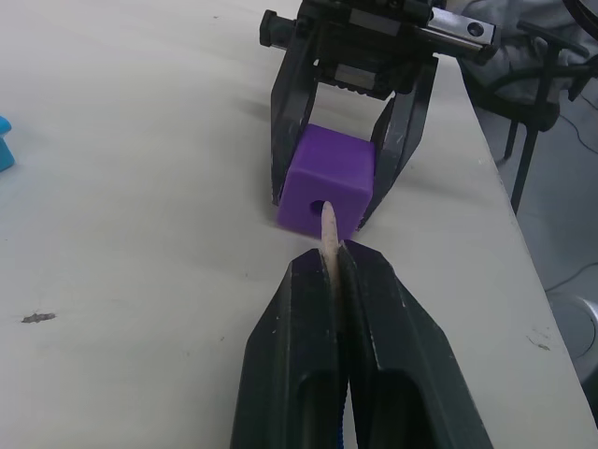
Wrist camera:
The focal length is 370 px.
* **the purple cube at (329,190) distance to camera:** 5in.
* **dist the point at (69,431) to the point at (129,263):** 2in.
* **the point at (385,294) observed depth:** 3in.
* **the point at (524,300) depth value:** 6in.
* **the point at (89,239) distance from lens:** 5in.
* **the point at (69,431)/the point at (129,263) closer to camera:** The point at (69,431).
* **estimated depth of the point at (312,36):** 6in.
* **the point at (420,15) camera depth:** 5in.
